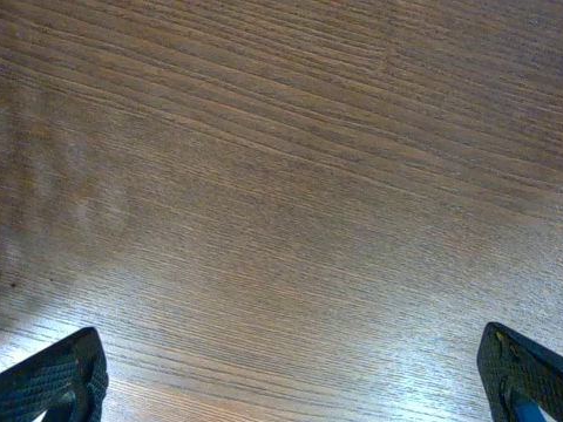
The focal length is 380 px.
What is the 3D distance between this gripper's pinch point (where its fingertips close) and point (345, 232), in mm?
118

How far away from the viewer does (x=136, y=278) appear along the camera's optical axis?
0.23 meters

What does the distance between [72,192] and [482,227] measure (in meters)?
0.23

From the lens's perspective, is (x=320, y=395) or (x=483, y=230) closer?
(x=483, y=230)

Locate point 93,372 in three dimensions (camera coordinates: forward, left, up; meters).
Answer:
(0.093, 0.045, -0.039)

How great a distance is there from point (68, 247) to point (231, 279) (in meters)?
0.10

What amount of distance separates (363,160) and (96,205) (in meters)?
0.15

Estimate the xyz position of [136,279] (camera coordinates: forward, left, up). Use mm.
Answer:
(232, 87, -41)

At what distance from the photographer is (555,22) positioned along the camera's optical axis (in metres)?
0.16

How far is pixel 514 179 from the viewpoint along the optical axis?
7.36 inches

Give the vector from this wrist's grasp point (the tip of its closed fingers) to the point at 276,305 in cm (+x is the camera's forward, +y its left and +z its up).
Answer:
(13.1, 0.5, -2.2)

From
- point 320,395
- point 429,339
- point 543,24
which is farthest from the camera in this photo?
point 320,395

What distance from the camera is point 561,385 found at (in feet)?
0.22

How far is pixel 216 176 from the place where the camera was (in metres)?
0.21

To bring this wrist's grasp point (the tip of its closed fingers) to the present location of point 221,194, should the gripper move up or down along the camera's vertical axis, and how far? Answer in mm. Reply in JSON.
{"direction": "up", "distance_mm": 43}

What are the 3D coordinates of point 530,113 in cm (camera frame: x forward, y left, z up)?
(17.6, -11.9, 4.7)

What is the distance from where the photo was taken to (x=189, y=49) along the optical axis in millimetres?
187

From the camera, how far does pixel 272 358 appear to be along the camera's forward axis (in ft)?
0.78

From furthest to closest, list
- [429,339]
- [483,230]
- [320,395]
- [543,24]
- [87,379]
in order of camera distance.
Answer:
[320,395] → [429,339] → [483,230] → [543,24] → [87,379]

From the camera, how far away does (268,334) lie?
0.23 m

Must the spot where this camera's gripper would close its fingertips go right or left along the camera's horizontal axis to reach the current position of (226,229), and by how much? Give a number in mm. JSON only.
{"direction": "left", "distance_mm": 32}

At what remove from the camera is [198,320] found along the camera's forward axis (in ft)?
0.78

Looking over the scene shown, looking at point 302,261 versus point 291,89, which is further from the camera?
point 302,261

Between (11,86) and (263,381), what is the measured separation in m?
0.22

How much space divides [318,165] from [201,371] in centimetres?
15.5

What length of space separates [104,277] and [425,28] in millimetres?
222
